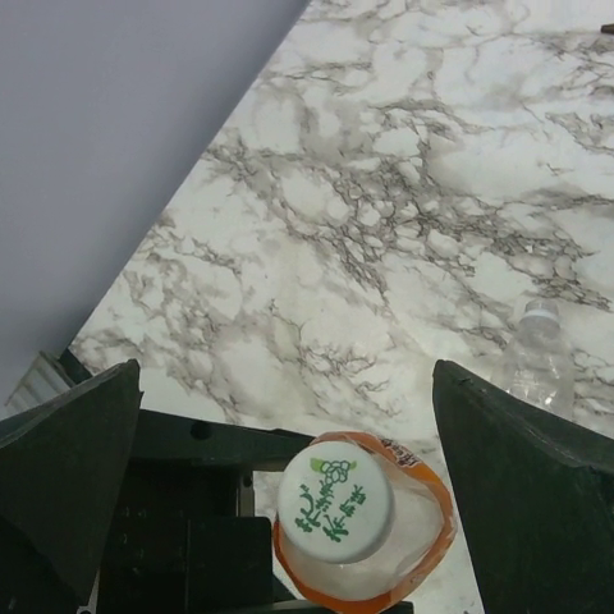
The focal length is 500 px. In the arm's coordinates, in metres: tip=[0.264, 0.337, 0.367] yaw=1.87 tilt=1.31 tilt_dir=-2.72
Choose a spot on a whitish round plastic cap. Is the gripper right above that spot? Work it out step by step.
Whitish round plastic cap: at (334, 502)
Where the gripper would land: (463, 477)
Offset right in the image ≈ 0.017 m (measured parallel to the ground, though from here the point appears left of the landing spot)
Offset up in the image ≈ -0.036 m
Image right, in the arm's axes = (cos(yaw), sin(yaw)) = (cos(1.87), sin(1.87)) = (-0.295, 0.956)
Image up, in the arm's axes = (-sin(yaw), cos(yaw)) = (-0.956, -0.295)
Move = offset right × image right + offset up × image up = 0.017 × (-0.295, 0.956) + (-0.036) × (-0.956, -0.295) = (0.029, 0.027) m
Target = tip + move = (0.264, 0.337) + (0.029, 0.027) = (0.293, 0.364) m
Length of the move = √(0.029² + 0.027²) = 0.040 m
Lined up (within 0.02 m)? 0.040 ≥ 0.02, so no
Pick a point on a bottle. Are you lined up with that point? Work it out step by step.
Bottle: at (366, 521)
Where the gripper would land: (463, 477)
Offset right in the image ≈ 0.024 m (measured parallel to the ground, though from here the point appears left of the landing spot)
Offset up in the image ≈ -0.040 m
Image right, in the arm's axes = (cos(yaw), sin(yaw)) = (cos(1.87), sin(1.87)) = (-0.295, 0.956)
Image up, in the arm's axes = (-sin(yaw), cos(yaw)) = (-0.956, -0.295)
Move = offset right × image right + offset up × image up = 0.024 × (-0.295, 0.956) + (-0.040) × (-0.956, -0.295) = (0.031, 0.035) m
Target = tip + move = (0.264, 0.337) + (0.031, 0.035) = (0.295, 0.372) m
Length of the move = √(0.031² + 0.035²) = 0.047 m
Lined up (within 0.02 m)? 0.047 ≥ 0.02, so no
